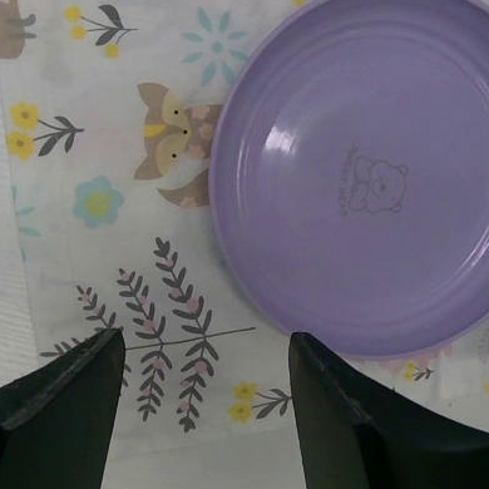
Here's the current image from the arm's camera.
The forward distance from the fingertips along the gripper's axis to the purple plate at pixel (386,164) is 15 centimetres.
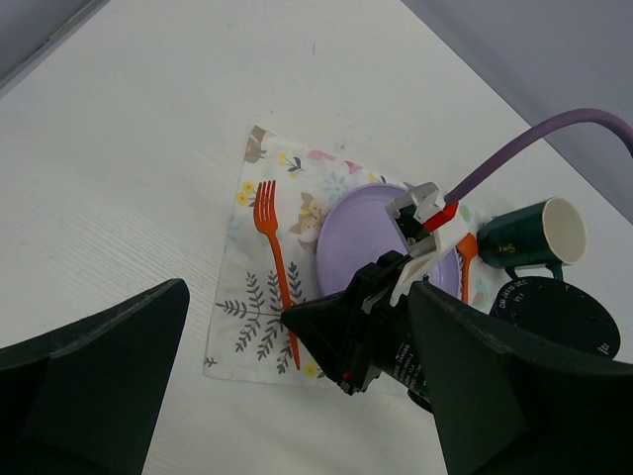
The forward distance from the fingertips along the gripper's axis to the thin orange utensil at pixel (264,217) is 20 centimetres.
